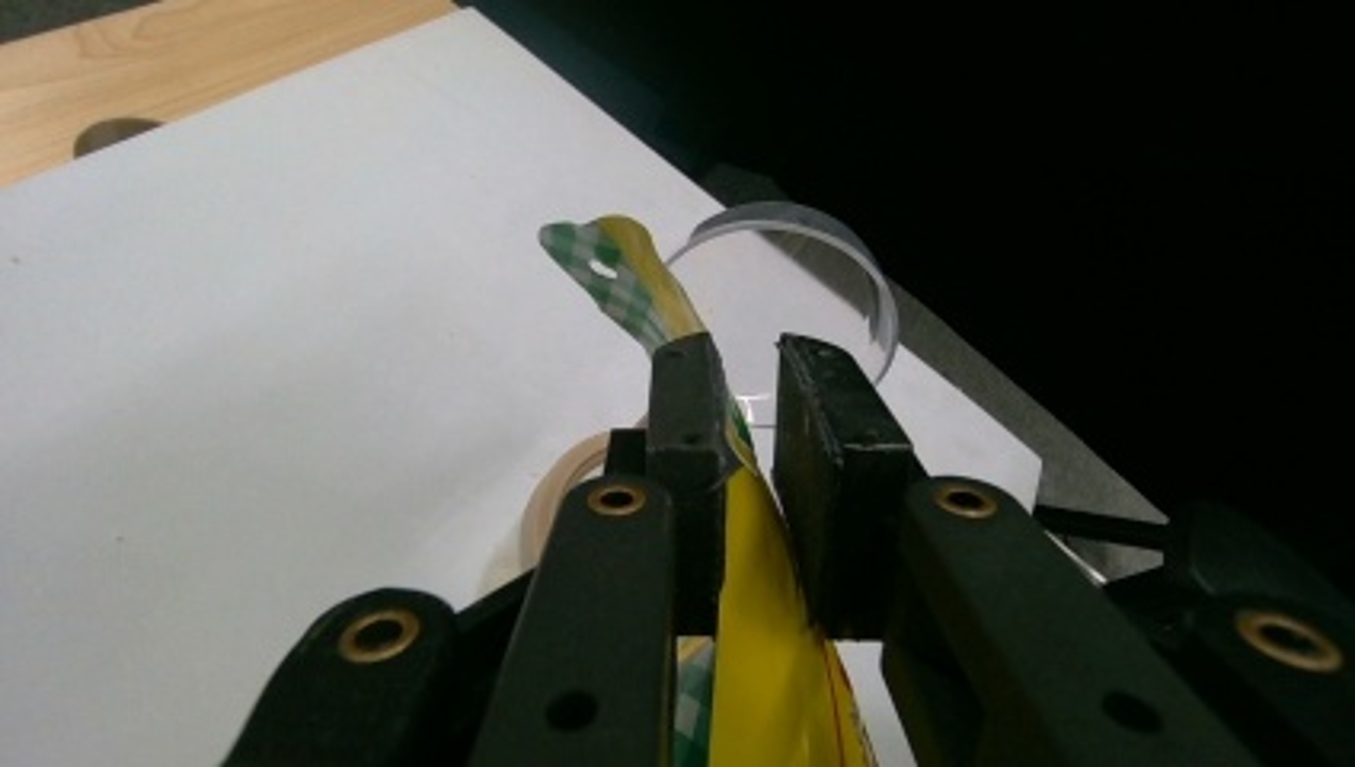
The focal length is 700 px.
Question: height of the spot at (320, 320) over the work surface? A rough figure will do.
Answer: 0 millimetres.

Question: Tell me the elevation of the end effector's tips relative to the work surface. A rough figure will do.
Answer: 210 millimetres.

